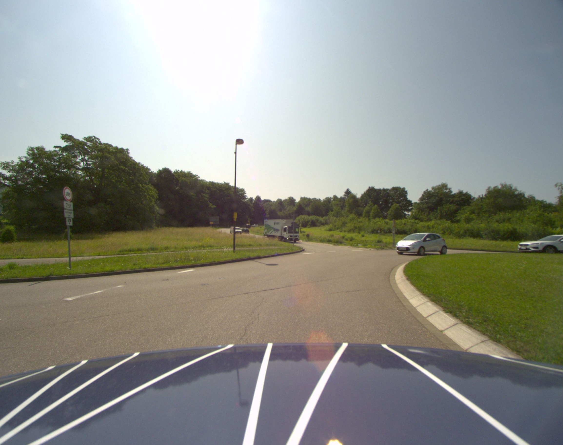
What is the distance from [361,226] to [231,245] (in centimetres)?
3527

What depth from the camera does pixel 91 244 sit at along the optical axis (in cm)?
2497

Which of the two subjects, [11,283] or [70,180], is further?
[70,180]

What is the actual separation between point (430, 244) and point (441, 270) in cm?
765

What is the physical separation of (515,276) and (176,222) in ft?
273

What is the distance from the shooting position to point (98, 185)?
163ft

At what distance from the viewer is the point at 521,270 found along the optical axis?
790cm

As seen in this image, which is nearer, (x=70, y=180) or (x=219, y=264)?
(x=219, y=264)

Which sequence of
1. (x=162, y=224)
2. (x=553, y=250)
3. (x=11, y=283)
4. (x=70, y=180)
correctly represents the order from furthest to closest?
(x=162, y=224)
(x=70, y=180)
(x=553, y=250)
(x=11, y=283)

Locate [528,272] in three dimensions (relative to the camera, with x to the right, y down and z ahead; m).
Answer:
(8.04, 1.65, 7.61)

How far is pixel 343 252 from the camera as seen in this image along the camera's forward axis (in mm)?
18395

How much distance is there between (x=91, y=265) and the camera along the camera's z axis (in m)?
10.5

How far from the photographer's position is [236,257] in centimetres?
1322

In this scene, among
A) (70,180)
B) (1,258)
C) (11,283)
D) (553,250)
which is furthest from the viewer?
(70,180)

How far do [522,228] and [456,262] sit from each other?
36.8 metres

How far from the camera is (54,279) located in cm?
724

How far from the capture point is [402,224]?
4888 cm

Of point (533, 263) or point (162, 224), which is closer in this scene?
point (533, 263)

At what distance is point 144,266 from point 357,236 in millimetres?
37862

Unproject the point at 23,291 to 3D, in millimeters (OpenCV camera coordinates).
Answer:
(-7773, 2072, 6177)

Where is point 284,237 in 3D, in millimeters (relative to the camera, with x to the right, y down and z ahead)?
(412, 2336, 33829)

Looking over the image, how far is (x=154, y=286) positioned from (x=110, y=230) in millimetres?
49329

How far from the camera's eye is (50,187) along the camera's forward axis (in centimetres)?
4028
